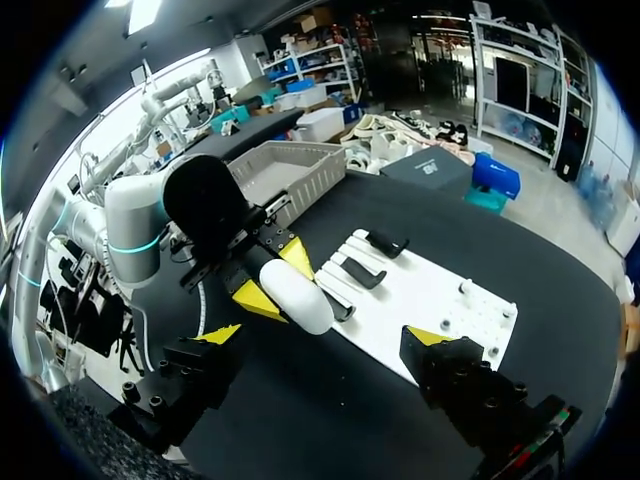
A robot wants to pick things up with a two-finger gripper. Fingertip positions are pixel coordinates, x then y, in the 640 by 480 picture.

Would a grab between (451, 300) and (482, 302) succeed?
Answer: No

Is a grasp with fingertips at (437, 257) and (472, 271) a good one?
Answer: No

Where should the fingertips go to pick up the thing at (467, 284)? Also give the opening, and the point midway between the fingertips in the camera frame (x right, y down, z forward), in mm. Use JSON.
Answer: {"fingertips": [[451, 284], [480, 286]], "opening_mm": 47, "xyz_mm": [194, 48, 239]}

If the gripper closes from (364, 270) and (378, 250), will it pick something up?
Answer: No

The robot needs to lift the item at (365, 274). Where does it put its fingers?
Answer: [[354, 289], [371, 268]]

